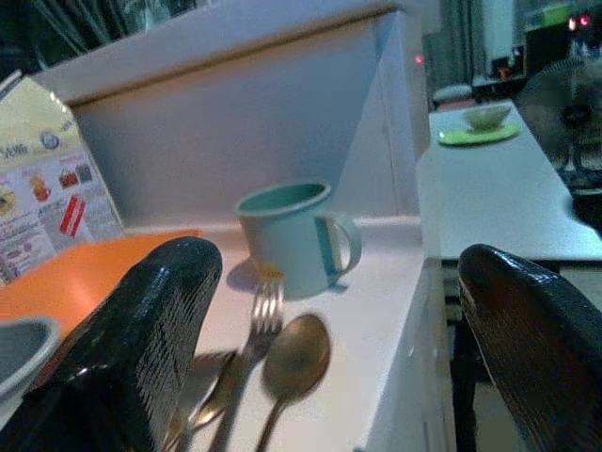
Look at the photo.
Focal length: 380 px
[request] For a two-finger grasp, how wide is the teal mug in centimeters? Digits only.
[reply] 7.1
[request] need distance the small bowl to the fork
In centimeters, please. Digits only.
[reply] 104.9
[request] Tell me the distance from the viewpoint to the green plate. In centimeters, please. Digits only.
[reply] 101.3
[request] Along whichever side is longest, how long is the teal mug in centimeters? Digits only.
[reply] 10.6
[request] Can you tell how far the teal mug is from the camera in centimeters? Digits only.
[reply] 29.3
